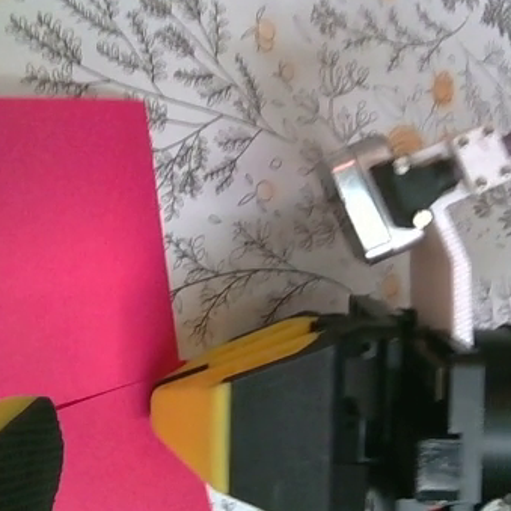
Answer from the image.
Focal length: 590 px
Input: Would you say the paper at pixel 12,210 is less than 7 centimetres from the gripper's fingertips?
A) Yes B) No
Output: B
